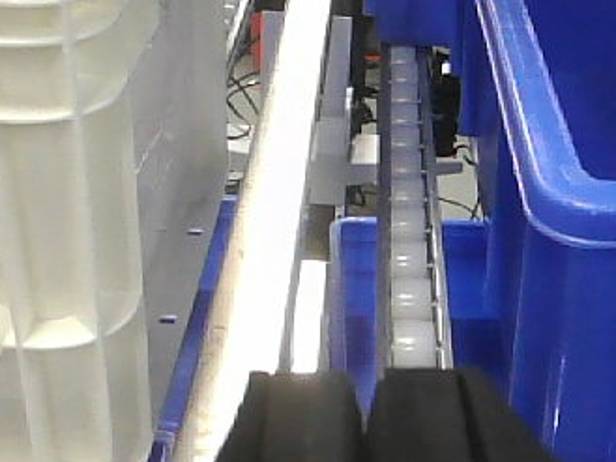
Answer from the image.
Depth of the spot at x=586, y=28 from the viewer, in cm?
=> 70.0
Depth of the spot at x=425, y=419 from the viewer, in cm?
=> 10.2
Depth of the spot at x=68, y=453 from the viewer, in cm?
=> 36.5
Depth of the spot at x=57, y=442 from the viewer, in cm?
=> 36.2
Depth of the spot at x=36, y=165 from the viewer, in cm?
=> 29.6
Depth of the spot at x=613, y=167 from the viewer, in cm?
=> 61.3
